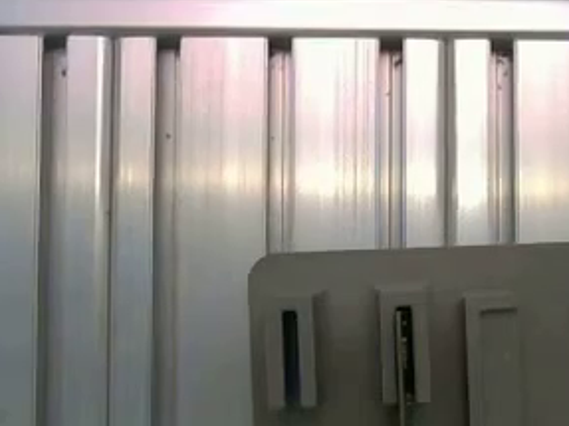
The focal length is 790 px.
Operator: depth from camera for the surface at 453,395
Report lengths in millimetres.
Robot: 259 millimetres
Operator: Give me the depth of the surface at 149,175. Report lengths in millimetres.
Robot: 289 millimetres
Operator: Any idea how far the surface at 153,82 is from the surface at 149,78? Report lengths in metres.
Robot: 0.002 metres
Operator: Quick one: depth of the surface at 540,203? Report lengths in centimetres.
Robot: 27.0 centimetres
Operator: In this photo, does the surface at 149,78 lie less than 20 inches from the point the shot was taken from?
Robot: Yes
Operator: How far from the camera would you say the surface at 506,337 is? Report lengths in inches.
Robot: 9.9 inches
